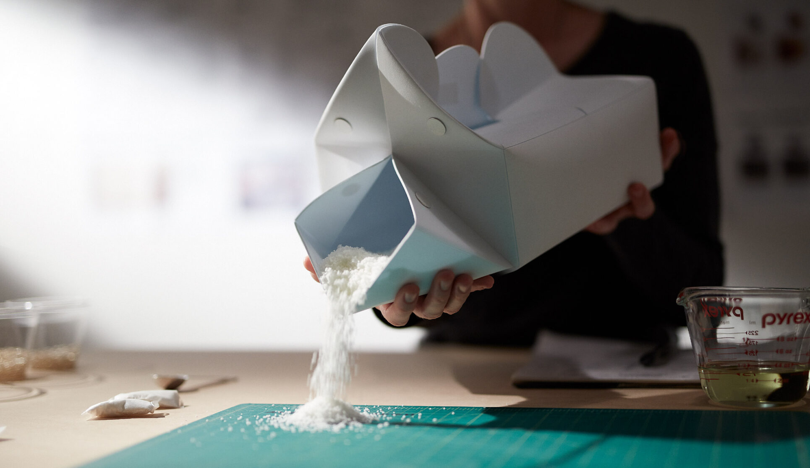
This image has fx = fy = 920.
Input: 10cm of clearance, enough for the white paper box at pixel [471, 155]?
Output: No.
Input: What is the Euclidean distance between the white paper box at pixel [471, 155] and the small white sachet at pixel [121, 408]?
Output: 29.2cm.
